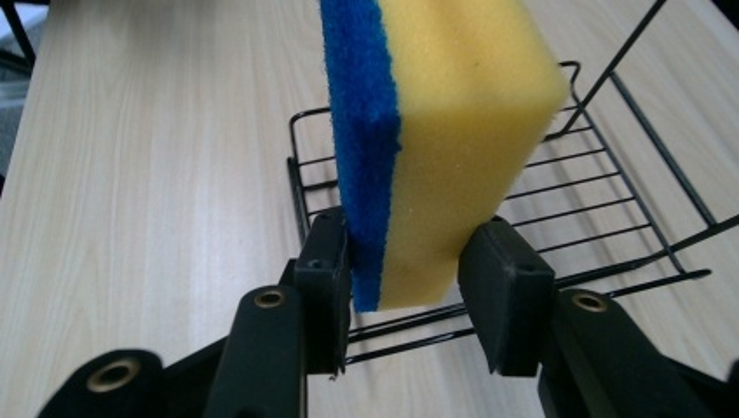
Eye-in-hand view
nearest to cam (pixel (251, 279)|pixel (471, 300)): pixel (471, 300)
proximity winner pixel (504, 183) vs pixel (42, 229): pixel (504, 183)
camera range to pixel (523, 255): 0.075 meters
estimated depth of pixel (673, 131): 0.283 meters
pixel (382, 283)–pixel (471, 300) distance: 0.026 meters
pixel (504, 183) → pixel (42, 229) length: 0.319 meters
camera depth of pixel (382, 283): 0.104 meters
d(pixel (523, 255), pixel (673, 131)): 0.295 meters
